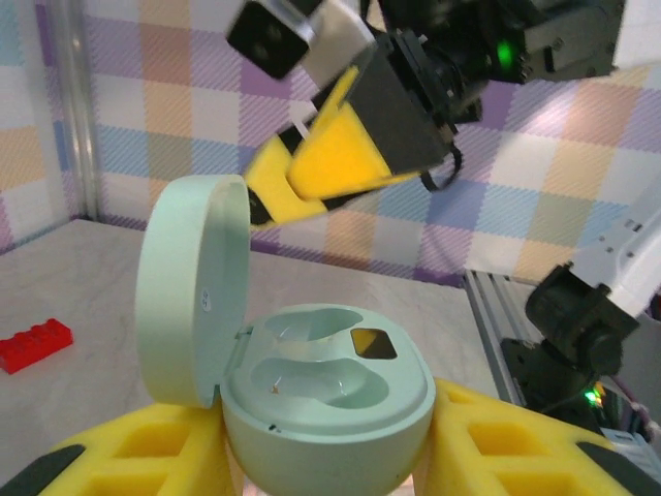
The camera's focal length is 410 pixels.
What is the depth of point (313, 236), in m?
0.77
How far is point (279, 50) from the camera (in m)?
0.22
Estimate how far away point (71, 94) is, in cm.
69.8
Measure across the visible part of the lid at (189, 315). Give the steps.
Actual span ≈ 3.6 cm
Edges: (181, 404), (202, 175)
Span in the image = √((202 − 181)² + (404 − 175)²) = 230 px
